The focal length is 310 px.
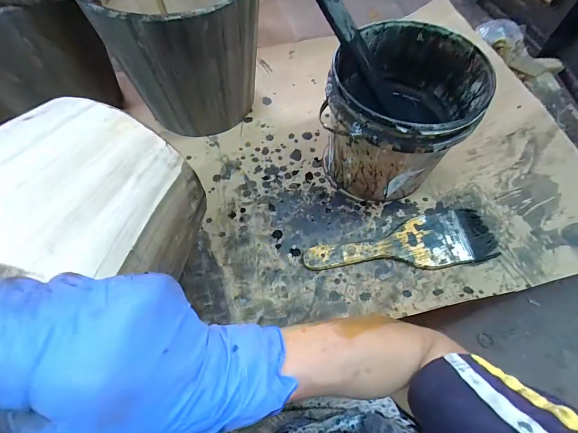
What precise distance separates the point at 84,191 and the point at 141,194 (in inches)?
1.51

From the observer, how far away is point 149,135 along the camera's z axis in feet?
0.863

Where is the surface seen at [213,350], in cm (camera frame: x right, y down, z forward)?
(-4.0, 7.1, 16.5)

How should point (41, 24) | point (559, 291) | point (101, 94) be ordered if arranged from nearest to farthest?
point (41, 24), point (101, 94), point (559, 291)

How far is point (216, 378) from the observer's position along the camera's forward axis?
15.6 centimetres

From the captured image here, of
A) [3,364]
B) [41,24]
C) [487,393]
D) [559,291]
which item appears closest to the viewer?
[3,364]

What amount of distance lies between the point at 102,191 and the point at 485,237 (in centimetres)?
44.5

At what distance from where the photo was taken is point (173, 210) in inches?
10.39

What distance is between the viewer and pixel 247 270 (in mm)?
408

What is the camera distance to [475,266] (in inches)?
16.02

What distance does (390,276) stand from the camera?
1.329 feet

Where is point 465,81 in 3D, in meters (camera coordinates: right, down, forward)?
(0.217, -0.167, 0.383)

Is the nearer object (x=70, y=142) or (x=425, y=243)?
(x=70, y=142)

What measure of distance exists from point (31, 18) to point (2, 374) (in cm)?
40.9

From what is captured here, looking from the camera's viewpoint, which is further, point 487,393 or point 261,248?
point 261,248

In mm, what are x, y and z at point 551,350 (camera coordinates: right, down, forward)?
(833, 425, 988)

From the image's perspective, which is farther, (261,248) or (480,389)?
(261,248)

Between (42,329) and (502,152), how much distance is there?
0.555 metres

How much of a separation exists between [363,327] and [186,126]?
39.5cm

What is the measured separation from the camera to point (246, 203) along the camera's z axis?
17.84 inches

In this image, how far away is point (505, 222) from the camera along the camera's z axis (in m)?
0.428

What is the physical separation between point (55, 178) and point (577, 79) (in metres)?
0.788

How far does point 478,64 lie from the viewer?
0.360 metres
